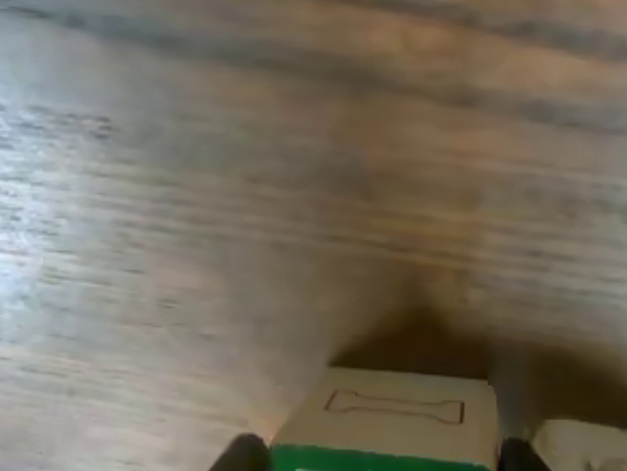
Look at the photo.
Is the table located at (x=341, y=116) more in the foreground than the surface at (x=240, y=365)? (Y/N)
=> Y
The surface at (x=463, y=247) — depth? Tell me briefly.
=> From the lens, the surface at (x=463, y=247) is about 101 millimeters away.
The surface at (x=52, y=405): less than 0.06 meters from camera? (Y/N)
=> N
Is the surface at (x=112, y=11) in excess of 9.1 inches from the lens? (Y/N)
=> N
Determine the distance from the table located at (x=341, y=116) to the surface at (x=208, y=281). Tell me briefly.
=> The table located at (x=341, y=116) and the surface at (x=208, y=281) are 38 millimeters apart.
